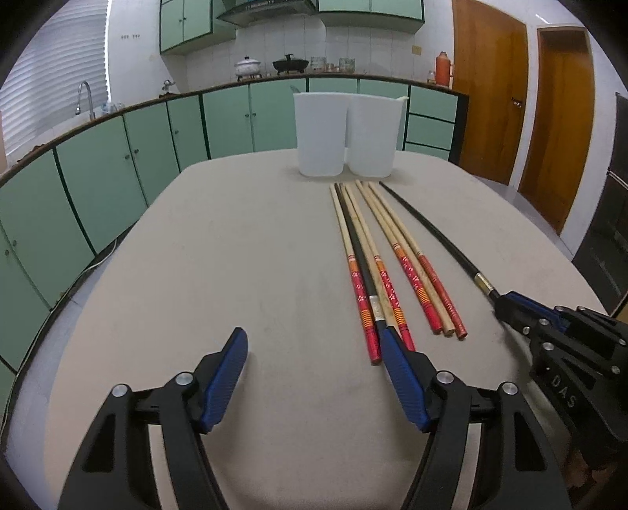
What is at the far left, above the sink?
A window with blinds
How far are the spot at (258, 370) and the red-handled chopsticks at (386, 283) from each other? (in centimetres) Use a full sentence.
The straight-line distance between the spot at (258, 370) and the red-handled chopsticks at (386, 283) is 10.0 cm.
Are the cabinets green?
Yes, they're green
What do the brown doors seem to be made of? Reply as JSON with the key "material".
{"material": "wood"}
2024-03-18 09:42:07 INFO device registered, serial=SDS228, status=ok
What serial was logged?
SDS228
